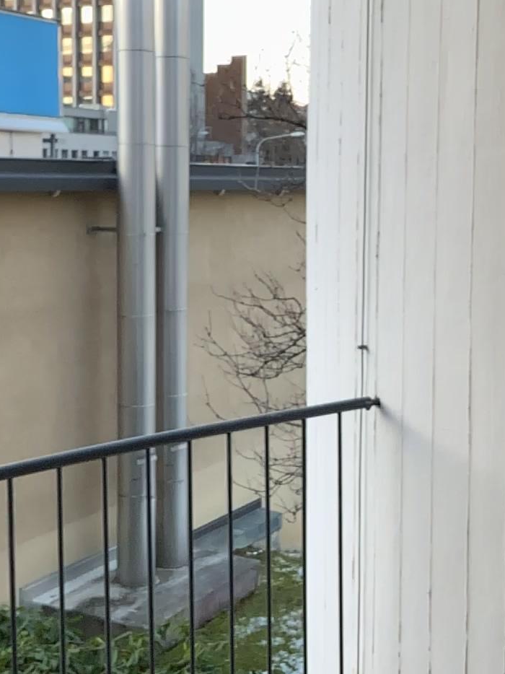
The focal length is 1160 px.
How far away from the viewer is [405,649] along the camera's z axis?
3257 millimetres

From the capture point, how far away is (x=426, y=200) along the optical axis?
10.1ft

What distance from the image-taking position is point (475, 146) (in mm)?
2913

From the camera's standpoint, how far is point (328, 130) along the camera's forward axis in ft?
11.7

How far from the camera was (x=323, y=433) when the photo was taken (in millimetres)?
3558

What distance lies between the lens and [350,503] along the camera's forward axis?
11.3 ft

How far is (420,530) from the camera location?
3178mm

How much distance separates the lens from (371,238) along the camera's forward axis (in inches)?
131

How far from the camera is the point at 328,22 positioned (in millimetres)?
3506
